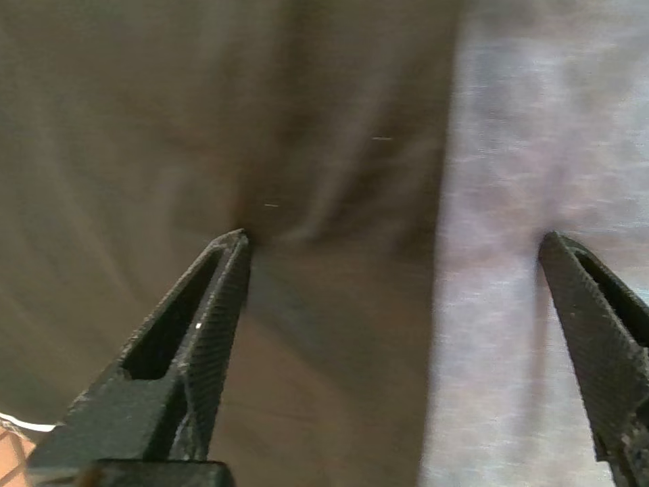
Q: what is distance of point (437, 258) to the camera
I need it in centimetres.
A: 11.9 cm
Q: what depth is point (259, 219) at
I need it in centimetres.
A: 13.5 cm
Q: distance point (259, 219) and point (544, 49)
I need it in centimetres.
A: 8.8 cm
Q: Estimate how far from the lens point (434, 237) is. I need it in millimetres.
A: 116 mm
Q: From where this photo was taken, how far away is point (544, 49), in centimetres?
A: 9.0 cm
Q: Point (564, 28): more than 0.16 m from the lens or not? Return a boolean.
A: false
